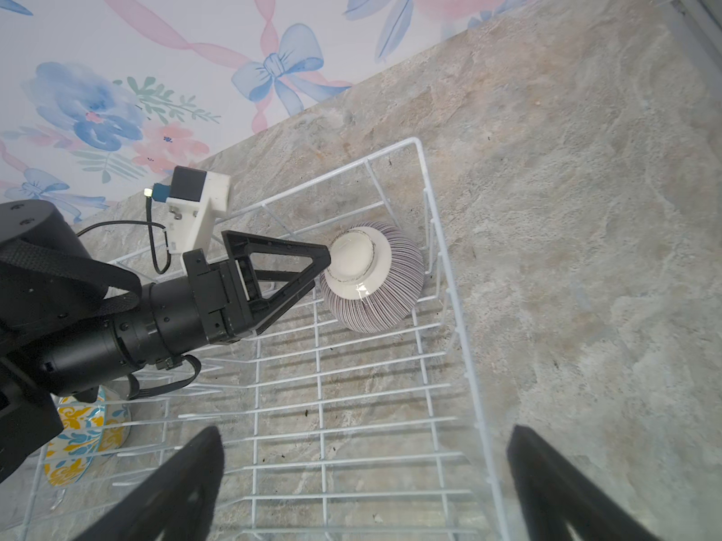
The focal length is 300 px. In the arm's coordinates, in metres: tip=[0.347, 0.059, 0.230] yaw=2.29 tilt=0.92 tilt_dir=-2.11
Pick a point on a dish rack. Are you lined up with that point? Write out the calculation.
Dish rack: at (349, 418)
Where the gripper would land if it went straight down: (452, 417)
Error right in the picture ≈ -0.106 m
Error up in the picture ≈ 0.000 m
Picture right, in the arm's axes = (cos(yaw), sin(yaw)) = (cos(2.29), sin(2.29)) = (-0.659, 0.752)
Picture up, in the arm's axes = (-sin(yaw), cos(yaw)) = (-0.752, -0.659)
Move = error right × picture right + error up × picture up = -0.106 × (-0.659, 0.752) + 0.000 × (-0.752, -0.659) = (0.070, -0.080) m
New position = tip + move = (0.347, 0.059) + (0.070, -0.080) = (0.417, -0.021) m
Distance to move = √(0.070² + (-0.080)²) = 0.106 m
Lined up (within 0.02 m)? 0.106 ≥ 0.02, so no
